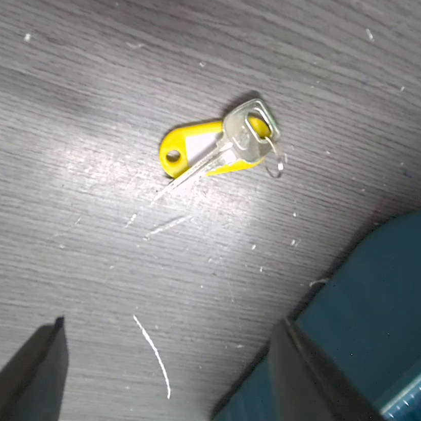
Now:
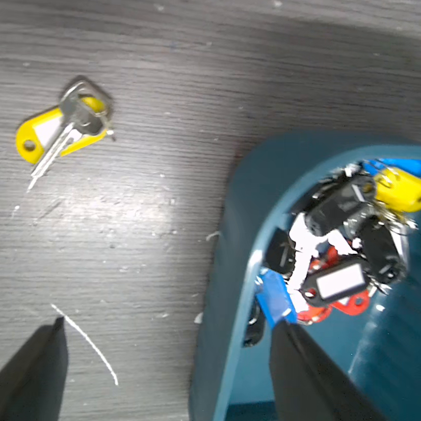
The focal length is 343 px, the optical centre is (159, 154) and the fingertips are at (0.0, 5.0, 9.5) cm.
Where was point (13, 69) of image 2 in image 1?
[185, 66]
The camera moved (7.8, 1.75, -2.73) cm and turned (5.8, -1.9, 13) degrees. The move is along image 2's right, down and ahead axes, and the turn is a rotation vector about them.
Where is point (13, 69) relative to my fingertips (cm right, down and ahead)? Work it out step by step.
In image 1: (185, 66)
Lens distortion: small
Corrected for the turn = (185, 66) rotated by (-5.8, 1.9, -13) degrees = (179, 97)
Parallax in x = 179 − 13 = 166 px
Pixels from centre = 179 − 159 = 20 px
Depth = (focal length × move right − pixels from centre × move ahead) ÷ parallax = (343 × 7.8 − 20 × (-2.73)) ÷ 166 = (2675.4 − (-54.6)) ÷ 166 = 2730 ÷ 166 = 16.4 cm
Right of the camera ≈ -7.0 cm
Down from the camera ≈ -3.8 cm
Offset = (right, down, depth) − fingertips = (-7.0, -3.8, 16.4) − (0.0, 5.0, 9.5) = (-7.0, -8.8, 6.9) cm
Would the fingertips close on that exact spot? no
